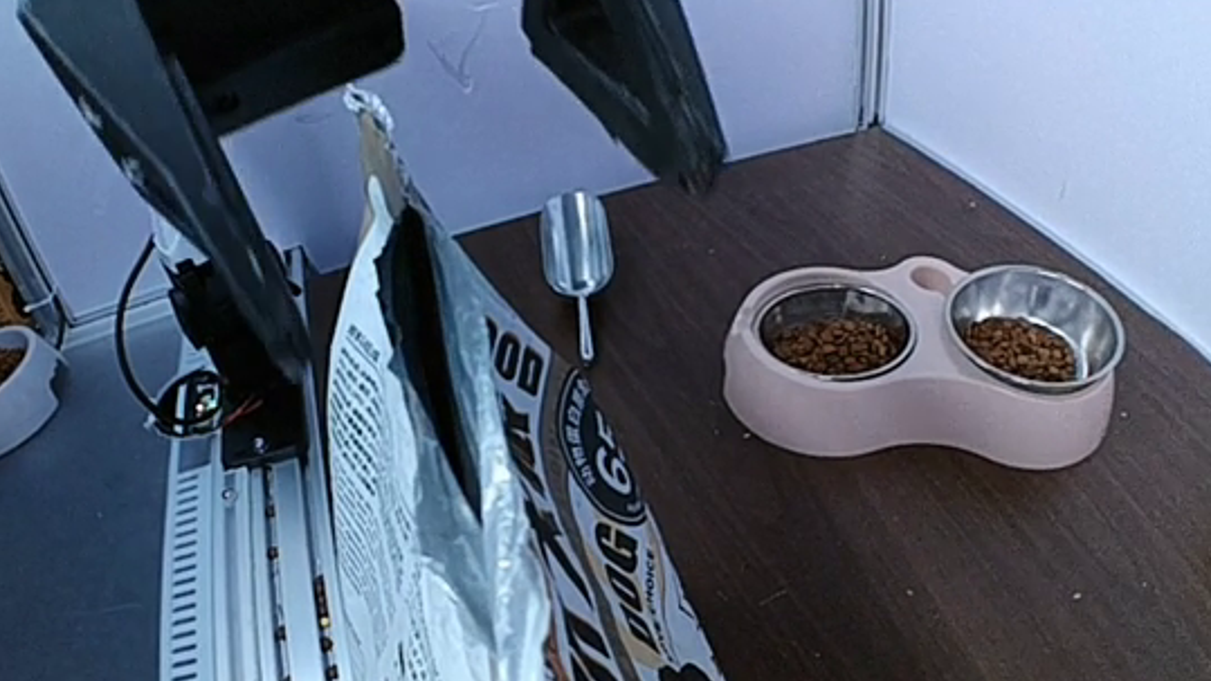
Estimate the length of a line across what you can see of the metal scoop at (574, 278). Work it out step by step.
Actual size: about 5.2 cm
Edges: (550, 281), (613, 275)
Size in the image = sqrt((613 - 550)^2 + (281 - 275)^2) = 63 px
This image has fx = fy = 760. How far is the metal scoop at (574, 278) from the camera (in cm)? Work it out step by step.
Depth = focal length * actual size / size in the image = 760 * 5.2 / 63 = 62.7 cm
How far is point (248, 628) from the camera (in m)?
0.438
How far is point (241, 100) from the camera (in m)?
0.159
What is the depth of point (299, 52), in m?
0.157
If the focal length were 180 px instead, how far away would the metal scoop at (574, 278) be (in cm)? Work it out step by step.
Depth = focal length * actual size / size in the image = 180 * 5.2 / 63 = 14.9 cm
